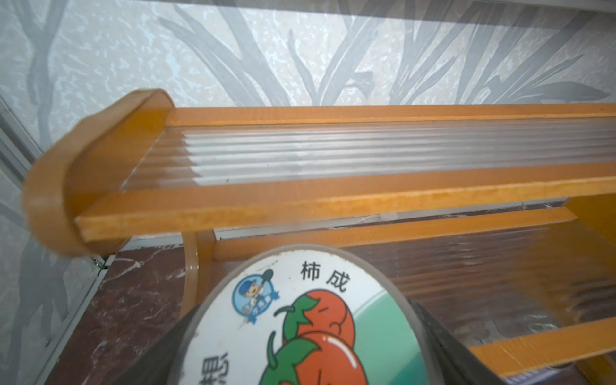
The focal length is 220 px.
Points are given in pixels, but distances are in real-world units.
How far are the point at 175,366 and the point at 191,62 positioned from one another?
328mm

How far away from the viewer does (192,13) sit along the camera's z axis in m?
0.26

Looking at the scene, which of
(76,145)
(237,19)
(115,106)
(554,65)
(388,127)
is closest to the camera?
(76,145)

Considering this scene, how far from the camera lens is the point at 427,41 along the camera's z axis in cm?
33.1

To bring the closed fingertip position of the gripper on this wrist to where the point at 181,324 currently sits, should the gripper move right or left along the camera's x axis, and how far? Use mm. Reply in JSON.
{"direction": "left", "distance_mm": 46}

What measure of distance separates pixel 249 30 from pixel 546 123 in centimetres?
32.7

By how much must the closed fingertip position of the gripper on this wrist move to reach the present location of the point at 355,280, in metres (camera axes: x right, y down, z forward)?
(0.019, -0.018, -0.010)

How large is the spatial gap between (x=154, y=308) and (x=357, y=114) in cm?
39.1

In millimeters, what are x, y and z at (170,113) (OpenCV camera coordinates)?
(-92, -49, 146)

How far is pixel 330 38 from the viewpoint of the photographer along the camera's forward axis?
30.4cm

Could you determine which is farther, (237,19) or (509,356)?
(237,19)

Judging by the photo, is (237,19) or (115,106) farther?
(237,19)

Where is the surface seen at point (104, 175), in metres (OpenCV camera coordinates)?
(-0.080, -0.006, 0.085)

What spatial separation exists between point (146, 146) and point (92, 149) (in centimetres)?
3.5

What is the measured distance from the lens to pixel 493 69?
0.38 m

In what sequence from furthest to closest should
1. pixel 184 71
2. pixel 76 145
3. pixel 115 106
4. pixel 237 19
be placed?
pixel 184 71, pixel 237 19, pixel 115 106, pixel 76 145

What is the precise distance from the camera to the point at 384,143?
0.442 ft

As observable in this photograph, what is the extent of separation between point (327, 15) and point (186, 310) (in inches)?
13.75

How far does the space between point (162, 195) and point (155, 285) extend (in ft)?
1.20

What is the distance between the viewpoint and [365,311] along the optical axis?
0.253 ft

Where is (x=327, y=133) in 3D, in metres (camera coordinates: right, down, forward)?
(0.014, -0.036, 0.143)

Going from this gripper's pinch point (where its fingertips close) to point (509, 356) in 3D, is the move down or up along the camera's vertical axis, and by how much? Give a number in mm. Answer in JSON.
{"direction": "down", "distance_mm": 70}

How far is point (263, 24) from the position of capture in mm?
281

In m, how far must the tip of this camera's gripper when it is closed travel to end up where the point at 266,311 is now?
0.03

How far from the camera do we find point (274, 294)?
8.1 centimetres

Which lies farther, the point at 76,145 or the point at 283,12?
the point at 283,12

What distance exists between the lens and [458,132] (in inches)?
6.11
